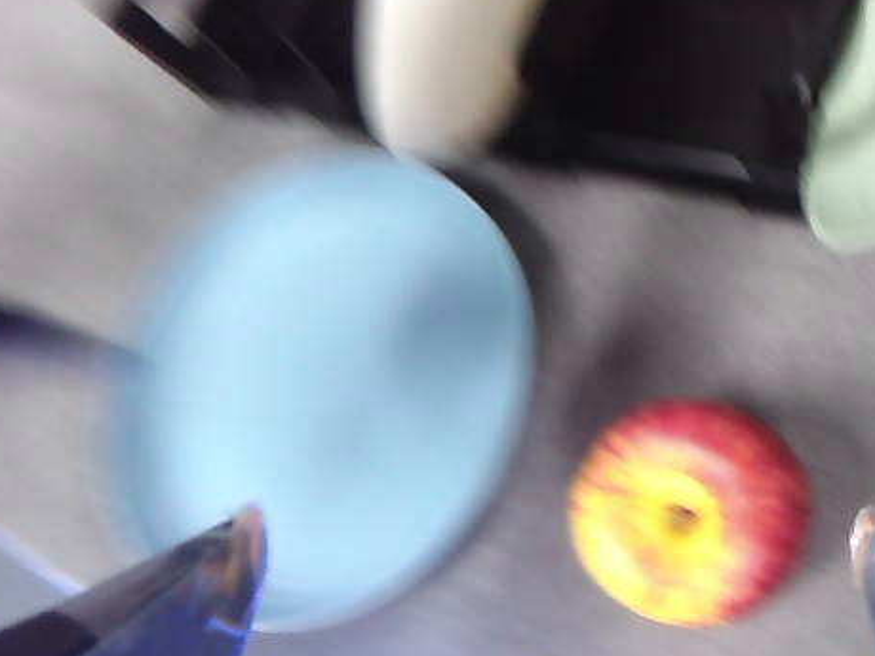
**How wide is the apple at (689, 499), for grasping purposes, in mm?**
66 mm.

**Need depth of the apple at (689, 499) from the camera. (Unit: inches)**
9.7 in.

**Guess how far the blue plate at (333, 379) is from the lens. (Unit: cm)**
36.9 cm.

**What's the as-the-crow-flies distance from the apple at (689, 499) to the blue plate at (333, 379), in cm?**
18.7 cm.

